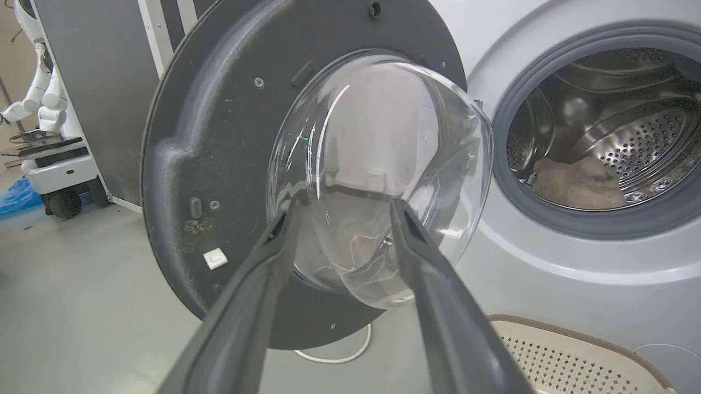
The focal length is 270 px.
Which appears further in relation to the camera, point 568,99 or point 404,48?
point 568,99

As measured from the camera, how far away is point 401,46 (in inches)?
11.81

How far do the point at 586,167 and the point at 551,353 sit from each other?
15.32 inches

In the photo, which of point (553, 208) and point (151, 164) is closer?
point (151, 164)

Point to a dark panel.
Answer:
(109, 82)

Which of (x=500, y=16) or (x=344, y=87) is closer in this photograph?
(x=344, y=87)

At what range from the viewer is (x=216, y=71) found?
0.202 m

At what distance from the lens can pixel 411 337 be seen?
66.7 cm

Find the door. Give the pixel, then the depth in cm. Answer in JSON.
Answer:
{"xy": [219, 137], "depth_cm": 21.5}

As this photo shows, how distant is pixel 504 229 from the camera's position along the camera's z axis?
0.542 metres

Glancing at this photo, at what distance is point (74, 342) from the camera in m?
0.725

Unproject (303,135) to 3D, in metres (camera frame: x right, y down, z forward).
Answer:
(-0.043, -0.051, 0.244)

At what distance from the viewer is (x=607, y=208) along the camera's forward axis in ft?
1.808

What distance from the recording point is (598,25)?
35.1 centimetres

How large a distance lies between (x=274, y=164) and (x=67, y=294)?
49.33 inches

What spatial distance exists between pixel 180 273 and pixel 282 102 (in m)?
0.168

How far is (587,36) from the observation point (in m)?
0.365

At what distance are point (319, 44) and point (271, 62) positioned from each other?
0.049 meters

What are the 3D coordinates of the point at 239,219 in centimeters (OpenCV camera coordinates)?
(-9.9, 2.5, 23.8)
